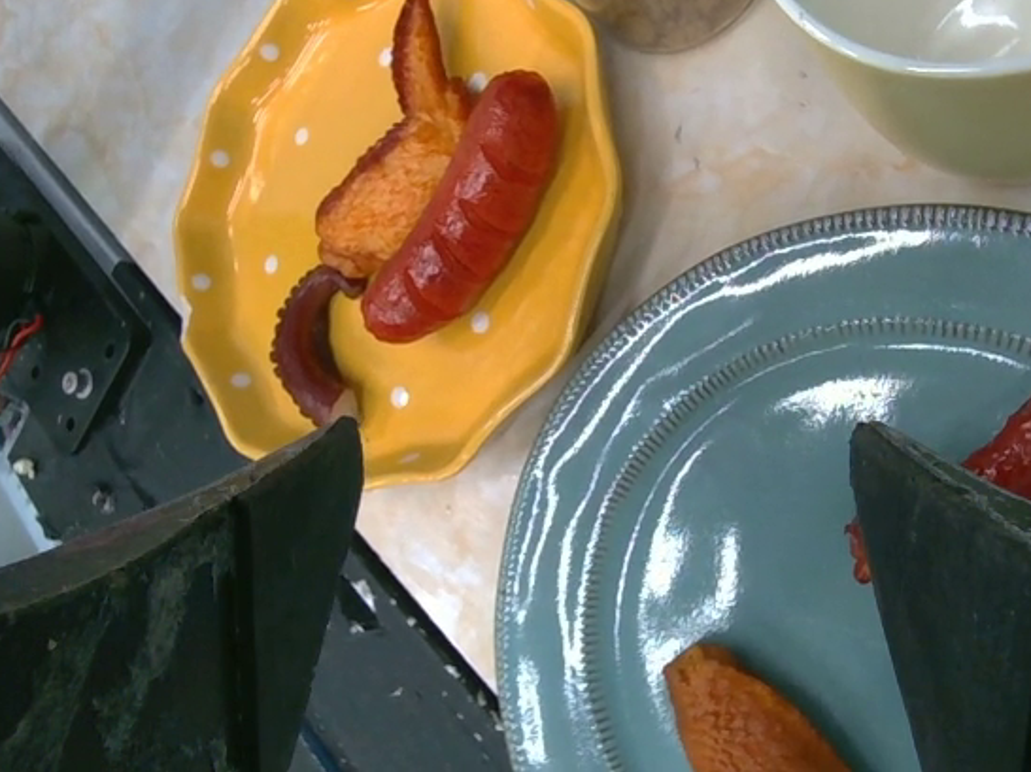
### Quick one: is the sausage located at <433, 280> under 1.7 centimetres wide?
No

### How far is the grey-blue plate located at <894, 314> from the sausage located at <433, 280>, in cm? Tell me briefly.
It's about 13.2 centimetres.

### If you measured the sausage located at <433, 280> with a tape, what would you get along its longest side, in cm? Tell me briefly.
Around 9.2 centimetres, longest side.

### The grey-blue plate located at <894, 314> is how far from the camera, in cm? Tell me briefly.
It's about 20.3 centimetres away.

